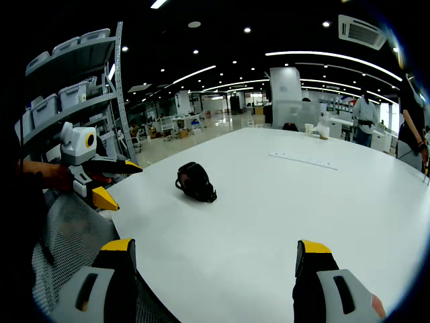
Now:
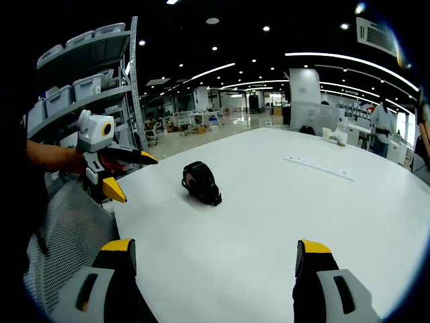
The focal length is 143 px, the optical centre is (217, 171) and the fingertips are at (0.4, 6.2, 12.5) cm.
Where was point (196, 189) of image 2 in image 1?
[191, 189]
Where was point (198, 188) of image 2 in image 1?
[193, 188]
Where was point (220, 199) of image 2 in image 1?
[215, 195]
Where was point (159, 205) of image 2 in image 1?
[155, 208]
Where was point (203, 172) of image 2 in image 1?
[197, 171]
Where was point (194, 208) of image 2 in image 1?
[191, 208]
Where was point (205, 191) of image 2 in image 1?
[200, 189]
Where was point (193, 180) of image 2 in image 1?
[189, 179]
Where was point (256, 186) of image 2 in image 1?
[248, 182]
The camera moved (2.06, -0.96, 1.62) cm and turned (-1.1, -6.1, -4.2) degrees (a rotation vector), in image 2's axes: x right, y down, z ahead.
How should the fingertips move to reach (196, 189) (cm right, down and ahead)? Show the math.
In image 1: (191, 189)
Lens distortion: small
With the camera's turn undone = (191, 189) rotated by (1.1, 6.1, 4.2) degrees = (205, 185)
Disparity in x = 205 - 196 = 9 px, too small to triangulate
Depth by eye: about 32.4 cm
Right of the camera = (x - centre x) * depth / focal length = (196 - 217) * 32.4 / 143 = -4.8 cm
Down from the camera = (y - centre y) * depth / focal length = (189 - 171) * 32.4 / 143 = 4.1 cm
Offset = (right, down, depth) - fingertips = (-4.8, 4.1, 32.4) - (0.4, 6.2, 12.5) = (-5.2, -2.1, 19.9) cm
Would the fingertips close on that exact spot? no
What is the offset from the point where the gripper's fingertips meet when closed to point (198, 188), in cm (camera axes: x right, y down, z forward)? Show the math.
In image 1: (193, 188)
Lens distortion: small
With the camera's turn undone = (193, 188) rotated by (1.1, 6.1, 4.2) degrees = (207, 184)
Disparity in x = 207 - 198 = 9 px, too small to triangulate
Depth by eye: about 31.8 cm
Right of the camera = (x - centre x) * depth / focal length = (198 - 217) * 31.8 / 143 = -4.2 cm
Down from the camera = (y - centre y) * depth / focal length = (188 - 171) * 31.8 / 143 = 3.8 cm
Offset = (right, down, depth) - fingertips = (-4.2, 3.8, 31.8) - (0.4, 6.2, 12.5) = (-4.6, -2.4, 19.3) cm
Would the fingertips close on that exact spot? no
